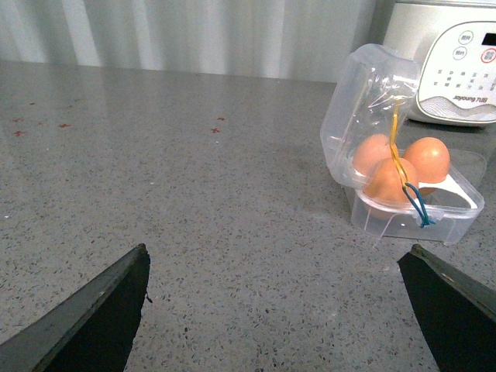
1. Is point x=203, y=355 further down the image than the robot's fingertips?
yes
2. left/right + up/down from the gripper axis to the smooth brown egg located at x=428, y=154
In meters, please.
right: 0.153 / down: 0.040
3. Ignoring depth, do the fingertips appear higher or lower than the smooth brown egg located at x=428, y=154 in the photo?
lower
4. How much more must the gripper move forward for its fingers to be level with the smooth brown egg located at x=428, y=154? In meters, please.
0.176
